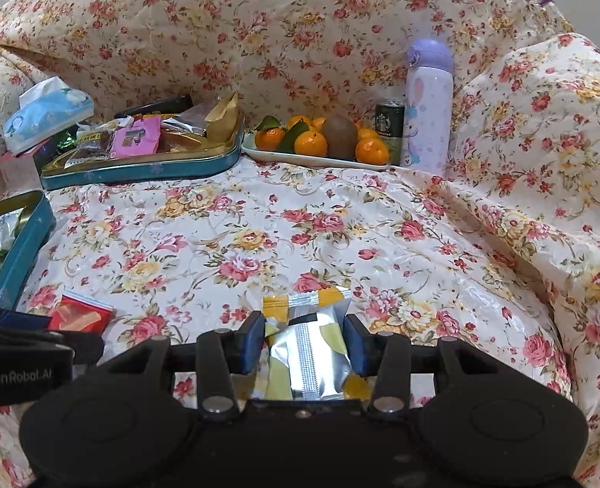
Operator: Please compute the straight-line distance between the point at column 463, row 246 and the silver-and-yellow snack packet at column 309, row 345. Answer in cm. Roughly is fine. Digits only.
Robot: 19
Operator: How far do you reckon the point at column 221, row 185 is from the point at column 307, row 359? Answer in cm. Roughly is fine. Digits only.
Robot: 23
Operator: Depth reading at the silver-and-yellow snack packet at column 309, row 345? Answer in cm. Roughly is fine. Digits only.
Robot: 12
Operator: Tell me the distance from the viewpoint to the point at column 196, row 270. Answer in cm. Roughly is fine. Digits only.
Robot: 20
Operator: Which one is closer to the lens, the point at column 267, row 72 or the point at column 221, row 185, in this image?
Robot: point at column 221, row 185
